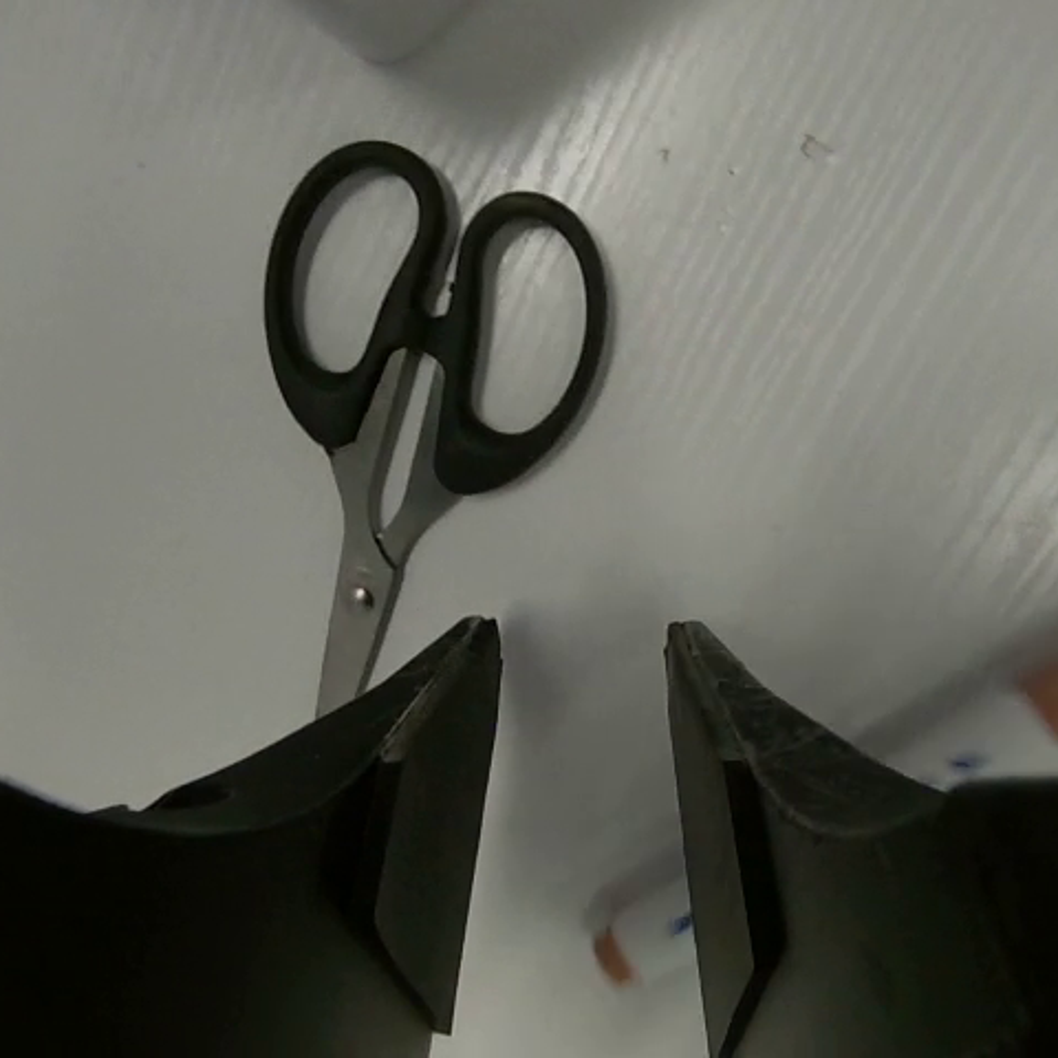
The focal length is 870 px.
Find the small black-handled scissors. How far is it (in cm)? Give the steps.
Location: (347, 408)
Endpoints: (306, 433), (586, 395)
Apparent size = sqrt((586 - 306)^2 + (433 - 395)^2) = 283 px
Actual size: about 5.1 cm
Depth = focal length * actual size / apparent size = 870 * 5.1 / 283 = 15.7 cm
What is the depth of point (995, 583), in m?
0.148
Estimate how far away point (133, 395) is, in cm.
16.1
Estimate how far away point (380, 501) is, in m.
0.157
